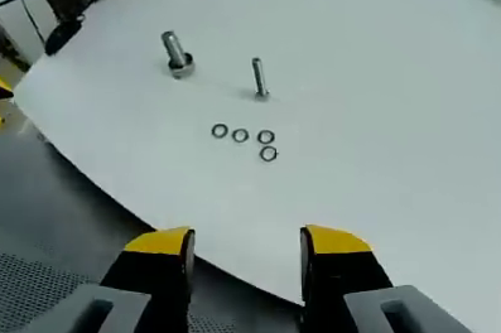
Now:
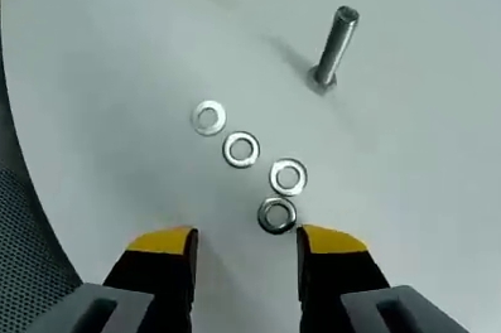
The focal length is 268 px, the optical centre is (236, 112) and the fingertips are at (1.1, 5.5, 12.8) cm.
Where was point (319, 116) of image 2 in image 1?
[268, 110]
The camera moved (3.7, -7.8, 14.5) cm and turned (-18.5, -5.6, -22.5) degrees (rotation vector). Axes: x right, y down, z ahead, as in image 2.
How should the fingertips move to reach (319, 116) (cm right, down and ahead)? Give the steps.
Match in image 1: (268, 110)
Lens distortion: small
Without the rotation = (268, 110) rotated by (18.5, 5.6, 22.5) degrees = (313, 41)
Disparity in y = 41 - 116 = -75 px
Pixels from centre = 41 - 112 = -71 px
Depth = (focal length * move down - pixels from centre * move ahead) / disparity = (268 * (-7.8) - (-71) * 14.5) / (-75) = (-2090.4 - (-1029.5)) / (-75) = -1060.9 / (-75) = 14.1 cm
Right of the camera = (x - centre x) * depth / focal length = (319 - 236) * 14.1 / 268 = 4.4 cm
Down from the camera = (y - centre y) * depth / focal length = (116 - 112) * 14.1 / 268 = 0.2 cm
Offset = (right, down, depth) - fingertips = (4.4, 0.2, 14.1) - (1.1, 5.5, 12.8) = (3.3, -5.3, 1.3) cm
Is that point where the fingertips would close? no
